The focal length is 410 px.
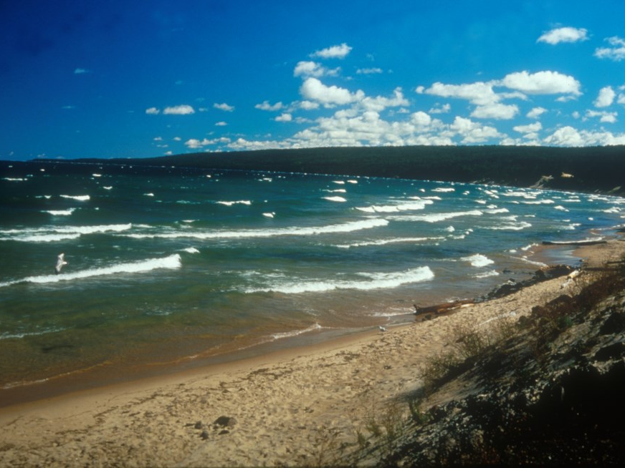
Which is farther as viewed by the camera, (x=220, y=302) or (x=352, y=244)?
(x=352, y=244)

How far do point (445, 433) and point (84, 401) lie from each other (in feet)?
21.7

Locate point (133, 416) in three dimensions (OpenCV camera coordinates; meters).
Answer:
(-3.00, 3.07, 6.87)

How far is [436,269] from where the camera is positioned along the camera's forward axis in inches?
763

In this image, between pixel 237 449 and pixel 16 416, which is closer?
pixel 237 449

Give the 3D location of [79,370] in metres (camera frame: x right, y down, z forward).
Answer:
(-5.07, 2.97, 8.90)

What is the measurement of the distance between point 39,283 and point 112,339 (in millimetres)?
6510

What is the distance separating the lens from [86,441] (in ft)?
20.0

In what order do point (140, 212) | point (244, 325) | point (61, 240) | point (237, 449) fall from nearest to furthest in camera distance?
point (237, 449), point (244, 325), point (61, 240), point (140, 212)

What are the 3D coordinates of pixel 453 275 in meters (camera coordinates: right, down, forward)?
(6.32, 1.85, 18.39)

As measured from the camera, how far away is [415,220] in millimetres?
38157

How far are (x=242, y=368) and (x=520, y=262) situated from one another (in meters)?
17.1

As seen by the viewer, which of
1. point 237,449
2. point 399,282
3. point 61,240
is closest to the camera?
point 237,449

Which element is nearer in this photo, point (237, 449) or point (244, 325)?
point (237, 449)

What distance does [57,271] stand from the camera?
632 inches

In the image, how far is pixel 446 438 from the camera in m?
4.21

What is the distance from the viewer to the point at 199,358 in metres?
9.80

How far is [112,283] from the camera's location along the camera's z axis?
15.4 m

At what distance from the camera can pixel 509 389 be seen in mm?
4590

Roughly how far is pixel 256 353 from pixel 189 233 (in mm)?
18781

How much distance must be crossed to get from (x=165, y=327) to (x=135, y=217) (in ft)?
82.5

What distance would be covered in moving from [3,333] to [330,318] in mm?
8724

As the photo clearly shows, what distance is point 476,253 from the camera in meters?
23.5
